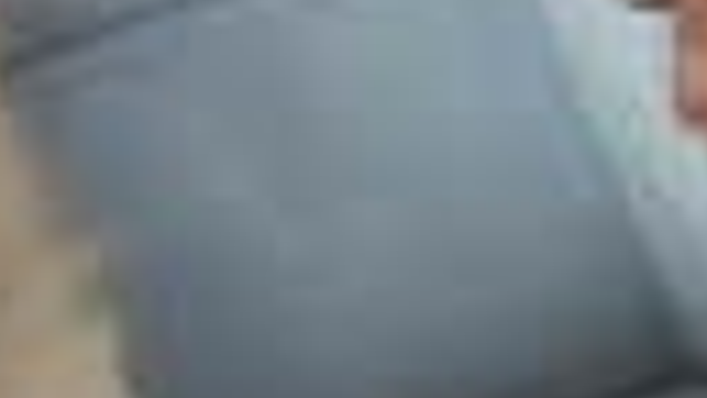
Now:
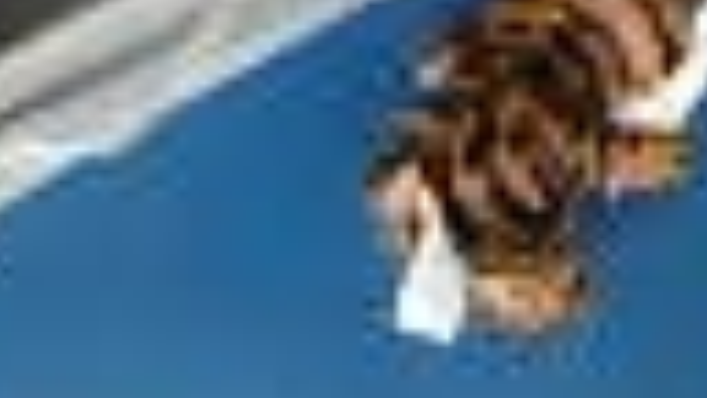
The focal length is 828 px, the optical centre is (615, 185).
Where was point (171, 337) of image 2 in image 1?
out of view
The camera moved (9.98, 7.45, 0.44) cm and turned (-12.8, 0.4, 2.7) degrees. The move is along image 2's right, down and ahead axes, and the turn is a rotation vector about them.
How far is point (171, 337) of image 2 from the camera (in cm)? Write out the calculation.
In image 1: out of view, so can't triangulate
Estimated depth ~ 32.0 cm
